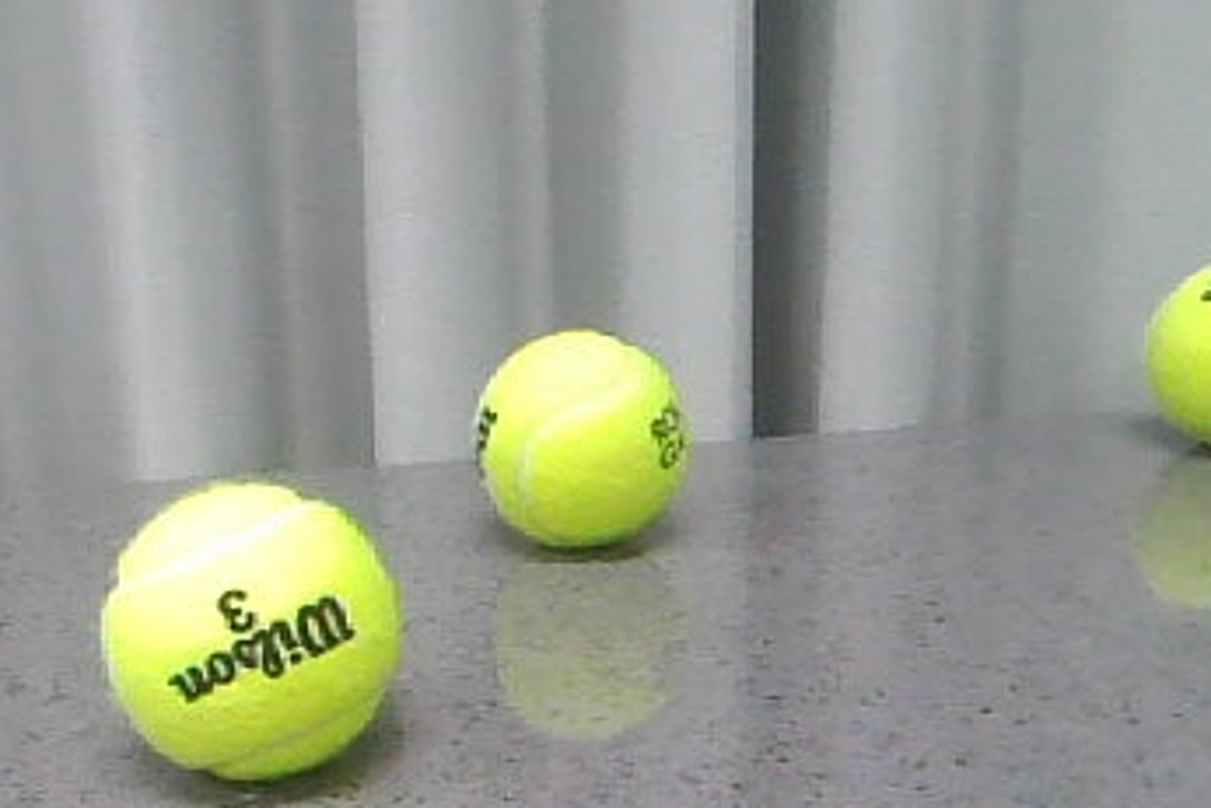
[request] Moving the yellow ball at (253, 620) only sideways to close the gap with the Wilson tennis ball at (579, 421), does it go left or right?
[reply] right
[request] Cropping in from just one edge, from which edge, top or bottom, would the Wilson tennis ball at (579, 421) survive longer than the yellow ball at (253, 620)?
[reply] bottom
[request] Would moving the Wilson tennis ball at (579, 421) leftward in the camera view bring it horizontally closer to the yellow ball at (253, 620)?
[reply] yes
